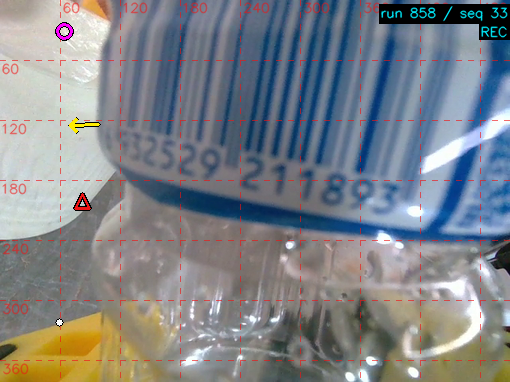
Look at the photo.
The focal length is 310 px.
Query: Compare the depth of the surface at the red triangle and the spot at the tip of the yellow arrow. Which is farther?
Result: surface at the red triangle
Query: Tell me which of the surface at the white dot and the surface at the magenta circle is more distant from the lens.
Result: surface at the white dot
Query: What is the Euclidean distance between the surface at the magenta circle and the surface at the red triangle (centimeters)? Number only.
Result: 20.4
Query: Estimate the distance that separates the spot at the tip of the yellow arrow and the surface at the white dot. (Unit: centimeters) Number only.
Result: 22.4
